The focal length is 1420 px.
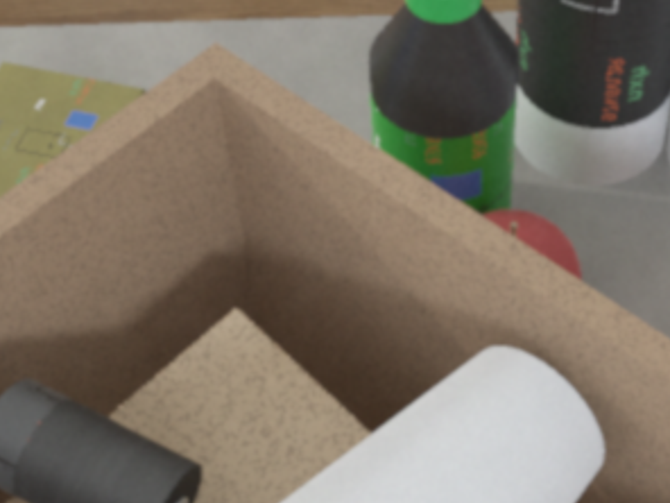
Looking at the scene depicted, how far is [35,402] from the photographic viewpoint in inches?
17.58

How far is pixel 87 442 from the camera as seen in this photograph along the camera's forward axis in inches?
17.27

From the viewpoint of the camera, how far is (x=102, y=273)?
19.66 inches

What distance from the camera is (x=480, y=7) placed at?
55.2 centimetres

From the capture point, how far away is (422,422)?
0.41 metres
